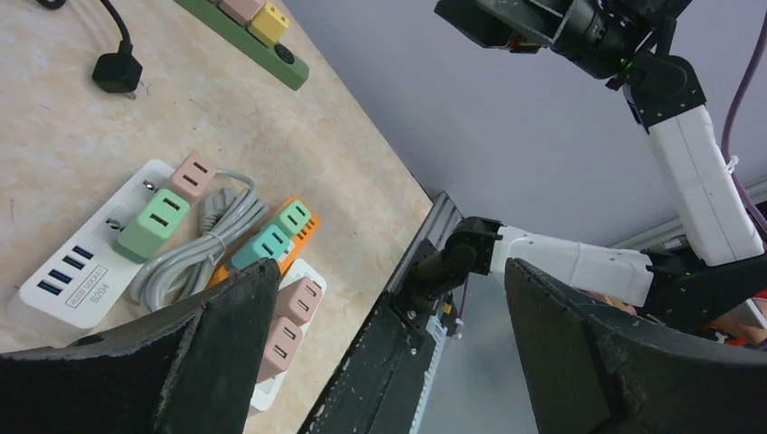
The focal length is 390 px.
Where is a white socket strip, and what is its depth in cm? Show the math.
Position in the image: (65, 298)
Edge pixels: (78, 230), (129, 281)
Span in pixels = √((129 - 78)² + (281 - 230)²) = 72 px
True span ≈ 5.0 cm
Depth = focal length × true span / span in pixels = 390 × 5.0 / 72 = 27.1 cm
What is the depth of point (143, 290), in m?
0.299
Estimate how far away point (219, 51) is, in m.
0.536
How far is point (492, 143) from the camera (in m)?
0.821
